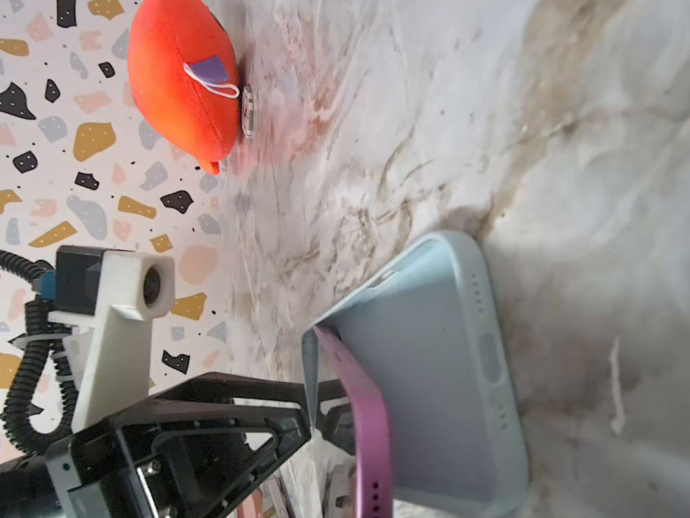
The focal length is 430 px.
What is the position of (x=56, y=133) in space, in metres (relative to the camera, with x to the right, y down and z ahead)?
(-0.389, -0.155, 0.641)

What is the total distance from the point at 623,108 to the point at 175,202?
0.690m

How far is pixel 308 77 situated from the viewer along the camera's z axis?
0.254m

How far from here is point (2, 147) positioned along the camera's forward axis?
62.1cm

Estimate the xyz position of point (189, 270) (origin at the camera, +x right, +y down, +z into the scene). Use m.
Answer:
(-0.241, 0.021, 0.702)

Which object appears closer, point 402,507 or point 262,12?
point 402,507

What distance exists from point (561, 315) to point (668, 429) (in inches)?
1.15

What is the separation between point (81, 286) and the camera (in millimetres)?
221

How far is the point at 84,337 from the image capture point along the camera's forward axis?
0.229 m

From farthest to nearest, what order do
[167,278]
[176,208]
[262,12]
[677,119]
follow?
[176,208] → [262,12] → [167,278] → [677,119]

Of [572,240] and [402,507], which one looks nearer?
[572,240]

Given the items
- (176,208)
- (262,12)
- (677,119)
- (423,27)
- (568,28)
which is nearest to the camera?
(677,119)

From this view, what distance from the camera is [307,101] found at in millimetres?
258

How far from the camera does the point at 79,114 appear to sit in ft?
2.135

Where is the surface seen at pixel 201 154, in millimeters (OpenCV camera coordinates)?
(-135, -90, 438)

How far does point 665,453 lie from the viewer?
0.071 m

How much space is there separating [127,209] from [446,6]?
64.1cm

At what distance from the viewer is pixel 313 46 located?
0.809 feet

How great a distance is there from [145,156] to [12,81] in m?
0.167

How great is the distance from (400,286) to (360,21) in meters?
0.109

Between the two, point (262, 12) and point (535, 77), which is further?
point (262, 12)

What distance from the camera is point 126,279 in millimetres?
217

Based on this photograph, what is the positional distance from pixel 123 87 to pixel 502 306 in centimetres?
70.1
